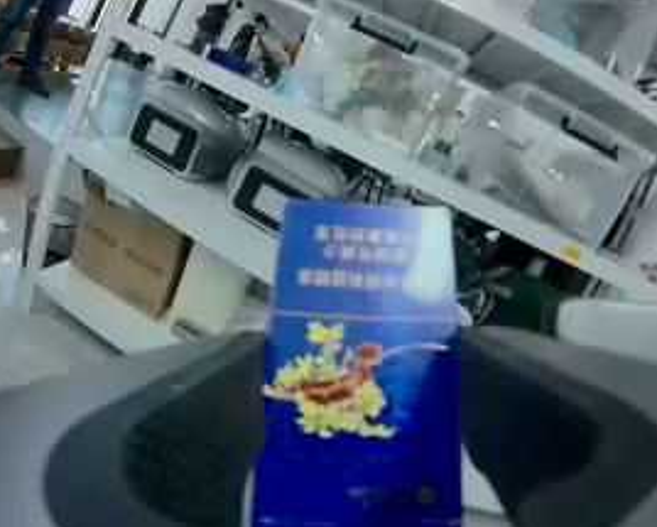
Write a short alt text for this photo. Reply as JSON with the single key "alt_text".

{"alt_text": "A blue box with a yellow and red design between dark gripper fingers, with white shelves of clear bins and grey devices behind it."}

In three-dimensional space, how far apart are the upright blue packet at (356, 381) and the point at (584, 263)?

approximately 97.6 centimeters

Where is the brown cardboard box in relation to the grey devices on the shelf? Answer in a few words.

on the shelf below them

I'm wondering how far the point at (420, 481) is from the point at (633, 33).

approximately 111.8 centimeters

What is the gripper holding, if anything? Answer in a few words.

a blue box with a yellow design

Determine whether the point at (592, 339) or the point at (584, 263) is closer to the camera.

the point at (592, 339)

